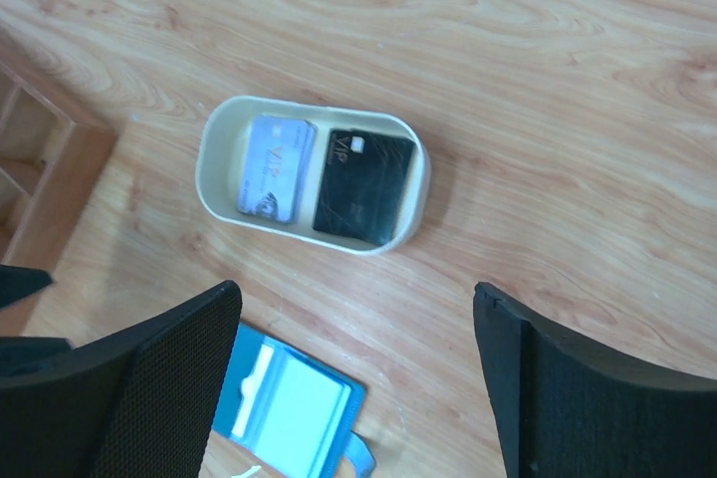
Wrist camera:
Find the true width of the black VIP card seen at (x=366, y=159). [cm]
6.8
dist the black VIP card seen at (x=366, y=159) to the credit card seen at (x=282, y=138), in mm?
80
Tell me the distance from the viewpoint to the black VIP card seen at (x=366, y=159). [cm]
34.3
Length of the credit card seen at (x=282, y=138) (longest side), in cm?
8.6
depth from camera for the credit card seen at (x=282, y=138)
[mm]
367
